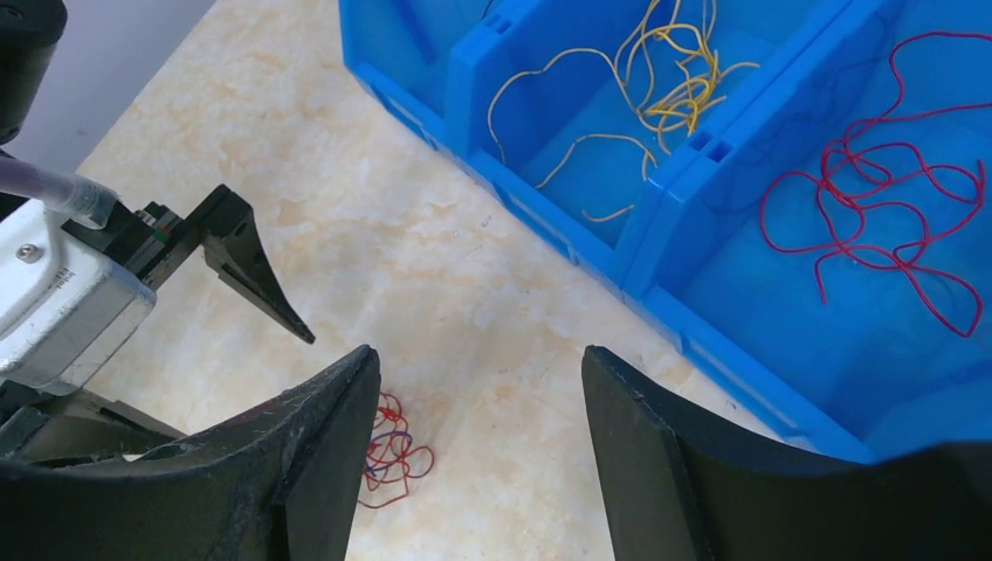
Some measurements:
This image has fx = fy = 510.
Q: In this picture, the blue bin at (855, 374) is left of the gripper or right?
[A] right [B] left
A: A
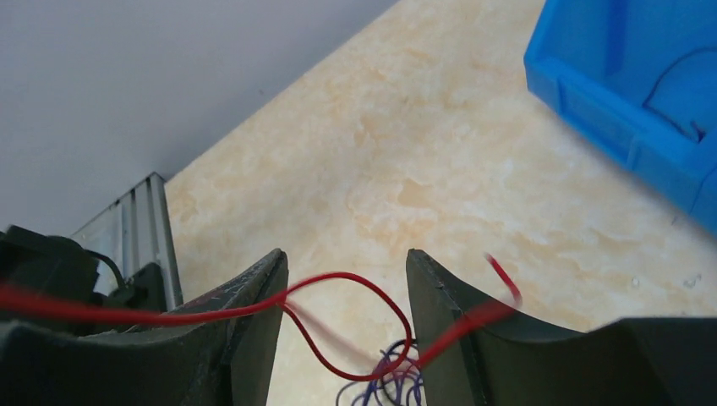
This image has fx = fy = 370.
Q: In this picture, the blue bin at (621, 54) is left of the gripper or right?
[A] left [B] right
A: B
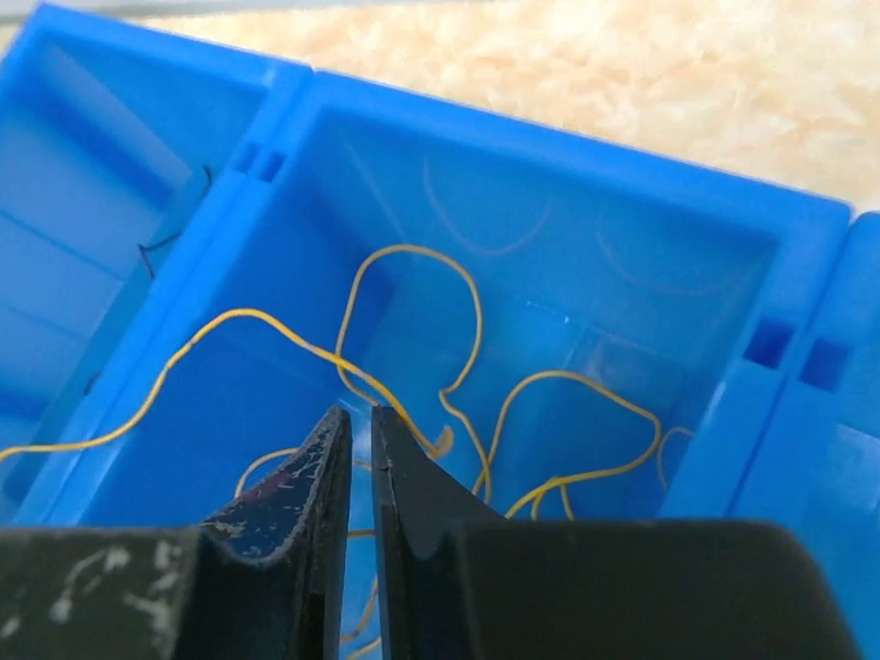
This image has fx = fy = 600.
Q: In this picture, the blue bin at (19, 260) is left of the gripper or right?
[A] left [B] right
A: A
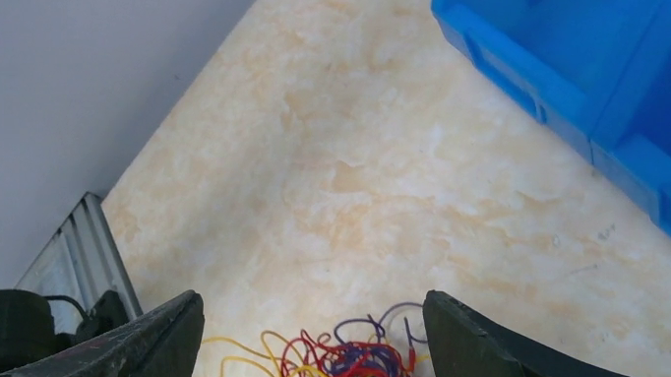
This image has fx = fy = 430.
Q: In this picture, the blue bin at (620, 69) is left of the gripper or right?
[A] left [B] right
A: B
